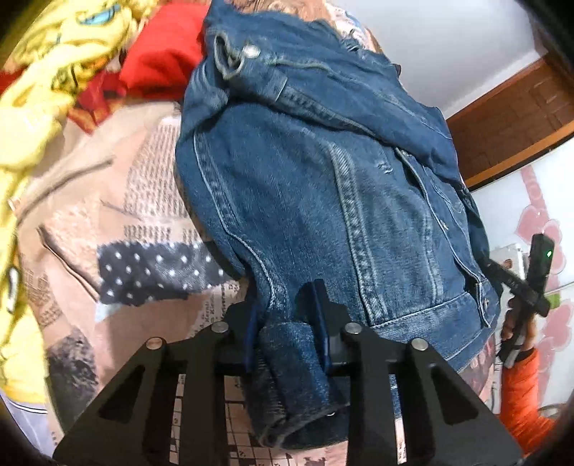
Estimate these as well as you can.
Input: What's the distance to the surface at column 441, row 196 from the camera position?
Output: Estimated at 23.9 cm.
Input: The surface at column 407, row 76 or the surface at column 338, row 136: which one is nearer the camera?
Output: Should be the surface at column 338, row 136.
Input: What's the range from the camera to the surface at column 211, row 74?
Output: 13.6 cm from the camera.
